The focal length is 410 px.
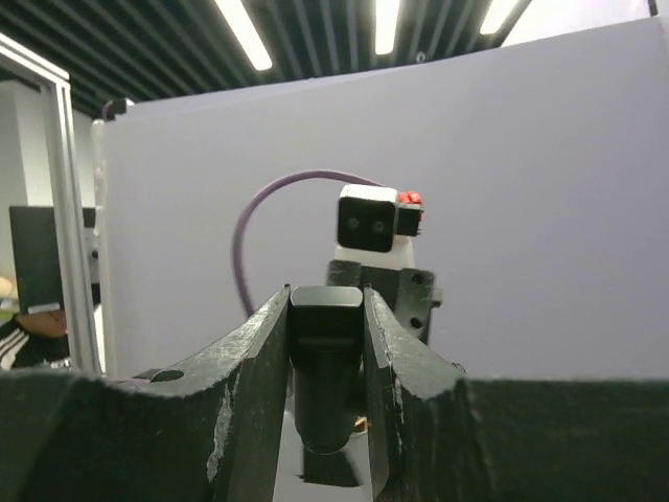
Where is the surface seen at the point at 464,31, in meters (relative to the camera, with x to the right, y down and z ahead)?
(0.924, -1.639, 3.081)

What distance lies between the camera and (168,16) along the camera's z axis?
8.194 feet

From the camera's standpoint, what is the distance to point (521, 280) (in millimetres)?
669

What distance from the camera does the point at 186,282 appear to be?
2.458 feet

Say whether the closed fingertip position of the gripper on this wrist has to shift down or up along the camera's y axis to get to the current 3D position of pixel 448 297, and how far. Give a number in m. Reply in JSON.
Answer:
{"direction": "down", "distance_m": 0.062}

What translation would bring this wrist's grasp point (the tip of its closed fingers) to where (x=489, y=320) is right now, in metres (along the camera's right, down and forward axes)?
(0.246, 0.098, 0.521)

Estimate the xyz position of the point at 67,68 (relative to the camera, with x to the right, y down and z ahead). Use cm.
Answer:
(-191.3, -125.5, 282.8)

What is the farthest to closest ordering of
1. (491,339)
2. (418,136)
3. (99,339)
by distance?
1. (99,339)
2. (418,136)
3. (491,339)

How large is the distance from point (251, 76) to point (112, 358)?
309.4cm

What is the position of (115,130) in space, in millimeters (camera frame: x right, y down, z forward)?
(-444, -233, 798)

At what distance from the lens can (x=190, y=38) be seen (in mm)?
2725

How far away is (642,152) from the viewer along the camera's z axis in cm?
66.0

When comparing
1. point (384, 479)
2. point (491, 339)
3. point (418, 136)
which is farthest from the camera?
point (418, 136)

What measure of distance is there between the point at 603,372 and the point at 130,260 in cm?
84.2

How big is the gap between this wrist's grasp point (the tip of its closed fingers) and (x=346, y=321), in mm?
20

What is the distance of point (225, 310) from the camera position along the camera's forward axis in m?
0.734

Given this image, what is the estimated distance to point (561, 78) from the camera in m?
0.686

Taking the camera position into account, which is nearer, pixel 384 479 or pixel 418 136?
pixel 384 479

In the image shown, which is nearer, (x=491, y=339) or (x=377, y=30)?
(x=491, y=339)

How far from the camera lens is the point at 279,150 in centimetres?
74.5

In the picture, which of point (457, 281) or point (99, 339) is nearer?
point (457, 281)

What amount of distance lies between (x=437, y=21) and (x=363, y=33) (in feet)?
1.775

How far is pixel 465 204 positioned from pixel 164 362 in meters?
0.602

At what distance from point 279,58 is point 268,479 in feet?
11.443

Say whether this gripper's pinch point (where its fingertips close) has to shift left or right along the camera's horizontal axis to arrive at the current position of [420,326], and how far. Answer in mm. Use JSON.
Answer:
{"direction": "right", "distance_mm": 51}

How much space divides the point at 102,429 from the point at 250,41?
10.217 feet

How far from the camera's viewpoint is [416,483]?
56 millimetres
